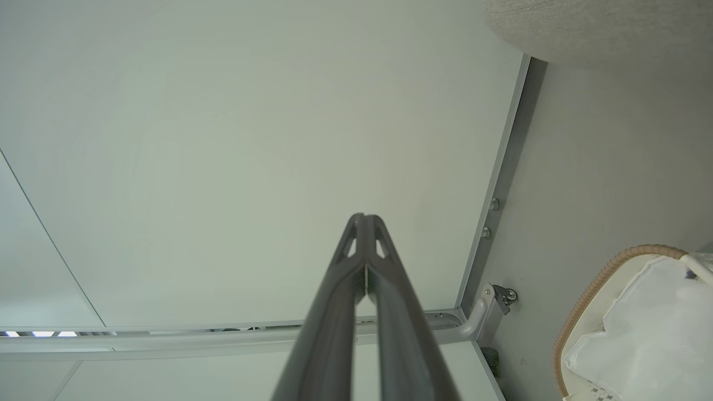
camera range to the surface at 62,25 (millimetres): 471
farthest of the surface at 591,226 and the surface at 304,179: surface at 304,179
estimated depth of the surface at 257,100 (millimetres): 582
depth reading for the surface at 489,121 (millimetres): 651
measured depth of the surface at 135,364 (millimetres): 718
